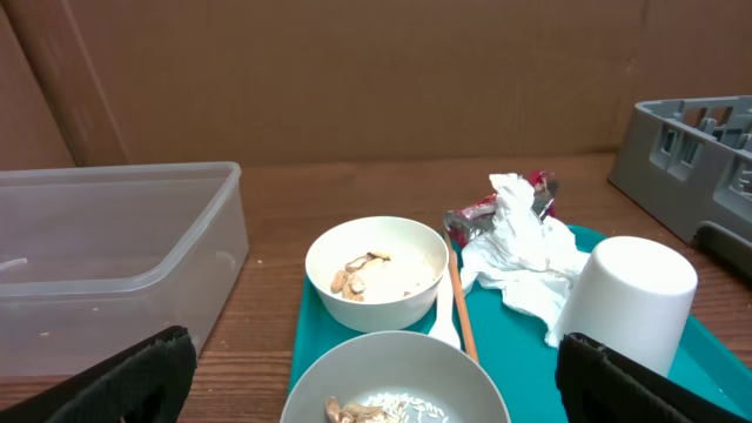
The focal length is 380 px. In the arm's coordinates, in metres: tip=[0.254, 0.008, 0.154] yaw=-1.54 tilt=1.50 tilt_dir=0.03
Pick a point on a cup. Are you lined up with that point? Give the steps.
Cup: at (628, 304)
Where the gripper would land if lowered straight down: below the image
Offset right in the image ≈ 0.150 m
Offset up in the image ≈ 0.105 m
Image right, in the arm's axes = (cos(yaw), sin(yaw)) = (cos(-1.54), sin(-1.54)) = (0.031, -1.000)
Image up, in the arm's axes = (-sin(yaw), cos(yaw)) = (1.000, 0.031)
Move = offset right * image right + offset up * image up = 0.150 * (0.031, -1.000) + 0.105 * (1.000, 0.031) = (0.110, -0.147) m
Goal = tip + move = (0.254, 0.008) + (0.110, -0.147) = (0.364, -0.139) m
Length of the move = sqrt(0.110^2 + (-0.147)^2) = 0.184 m
Lined up (within 0.02 m)? 0.184 >= 0.02, so no
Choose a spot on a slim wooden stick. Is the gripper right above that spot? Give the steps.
Slim wooden stick: at (465, 327)
Where the gripper would land if lowered straight down: below the image
Offset right in the image ≈ 0.065 m
Offset up in the image ≈ 0.147 m
Image right, in the arm's axes = (cos(yaw), sin(yaw)) = (cos(-1.54), sin(-1.54)) = (0.031, -1.000)
Image up, in the arm's axes = (-sin(yaw), cos(yaw)) = (1.000, 0.031)
Move = offset right * image right + offset up * image up = 0.065 * (0.031, -1.000) + 0.147 * (1.000, 0.031) = (0.149, -0.060) m
Goal = tip + move = (0.254, 0.008) + (0.149, -0.060) = (0.403, -0.052) m
Length of the move = sqrt(0.149^2 + (-0.060)^2) = 0.161 m
Lined up (within 0.02 m)? 0.161 >= 0.02, so no
